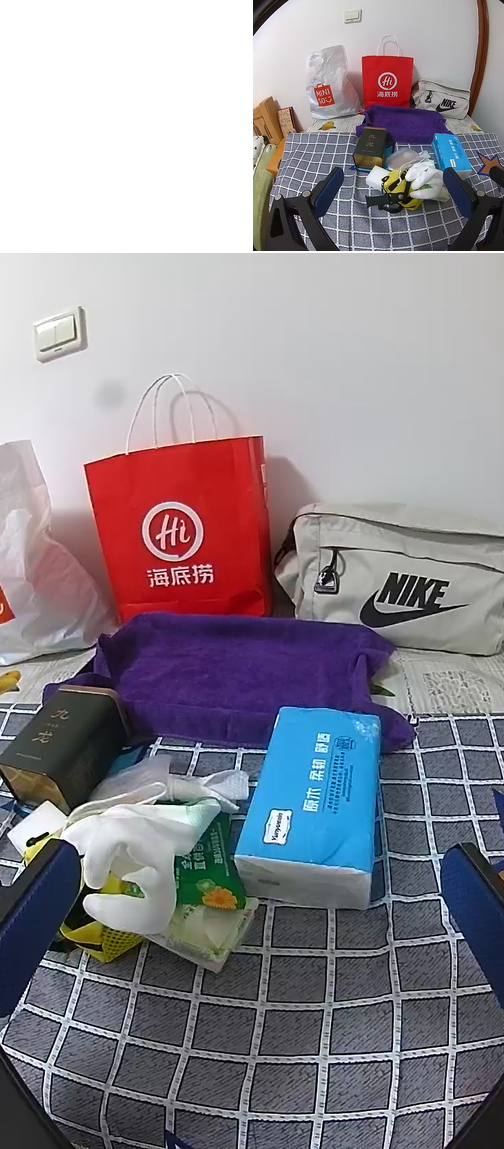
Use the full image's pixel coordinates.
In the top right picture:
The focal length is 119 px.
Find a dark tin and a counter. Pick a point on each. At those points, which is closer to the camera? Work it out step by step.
Dark tin: at (370, 148), depth ≈ 30.5 cm
Counter: at (318, 150), depth ≈ 35.3 cm
Depths: 30.5 < 35.3
Answer: dark tin
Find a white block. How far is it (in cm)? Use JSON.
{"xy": [374, 176], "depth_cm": 27.4}
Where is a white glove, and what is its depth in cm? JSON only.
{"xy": [424, 177], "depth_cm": 21.7}
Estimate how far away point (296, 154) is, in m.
0.32
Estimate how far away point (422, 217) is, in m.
0.22
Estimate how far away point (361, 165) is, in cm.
32.0
